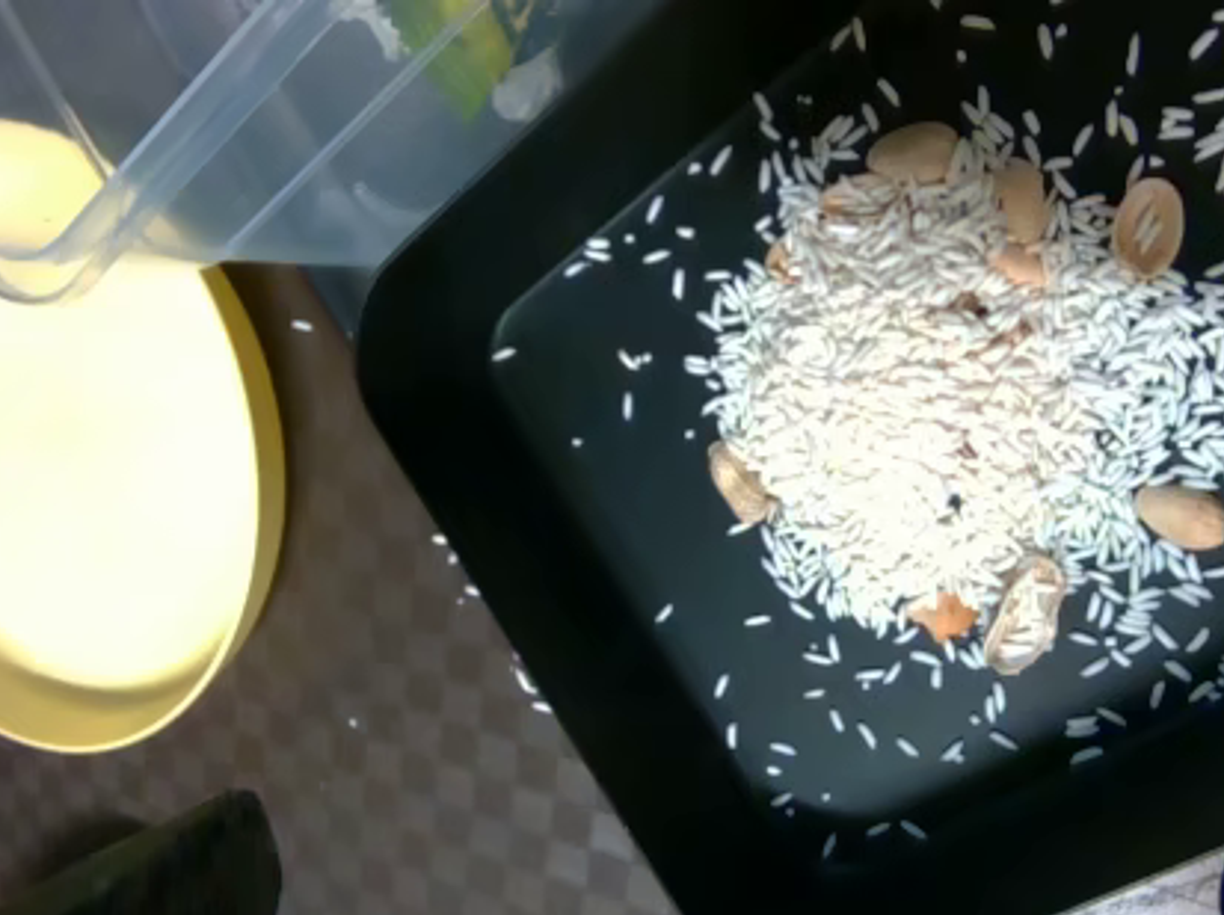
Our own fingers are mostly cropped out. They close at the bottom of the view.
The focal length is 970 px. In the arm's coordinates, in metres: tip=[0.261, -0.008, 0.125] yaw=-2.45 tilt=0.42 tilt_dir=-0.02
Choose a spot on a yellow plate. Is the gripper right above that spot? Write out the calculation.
Yellow plate: pixel (45, 433)
Going straight down, the gripper lands at: (927, 598)
Gap right in the image ~ -0.277 m
Gap up in the image ~ 0.029 m
Image right, in the arm's axes = (cos(yaw), sin(yaw)) = (cos(-2.45), sin(-2.45)) = (-0.770, -0.638)
Image up, in the arm's axes = (-sin(yaw), cos(yaw)) = (0.638, -0.770)
Move = gap right * image right + gap up * image up = -0.277 * (-0.770, -0.638) + 0.029 * (0.638, -0.770) = (0.232, 0.154) m
Goal = tip + move = (0.261, -0.008) + (0.232, 0.154) = (0.493, 0.146) m
Distance to move = sqrt(0.232**2 + 0.154**2) = 0.278 m
Lined up (within 0.02 m)? 0.278 >= 0.02, so no
